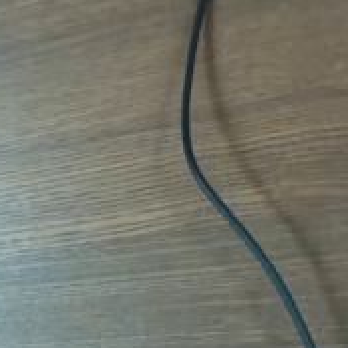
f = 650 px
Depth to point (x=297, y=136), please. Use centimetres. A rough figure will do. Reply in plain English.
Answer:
Point (x=297, y=136) sits about 32 cm away.
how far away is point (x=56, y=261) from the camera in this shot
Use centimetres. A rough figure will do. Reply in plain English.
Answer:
Somewhere near 33 cm.
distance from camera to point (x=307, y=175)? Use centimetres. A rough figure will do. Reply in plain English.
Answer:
Somewhere near 31 cm.
